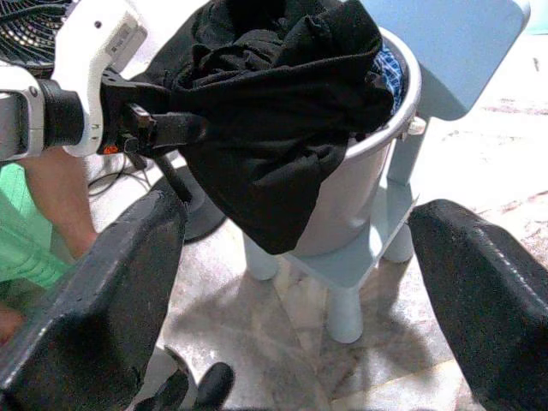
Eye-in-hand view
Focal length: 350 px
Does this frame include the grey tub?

yep

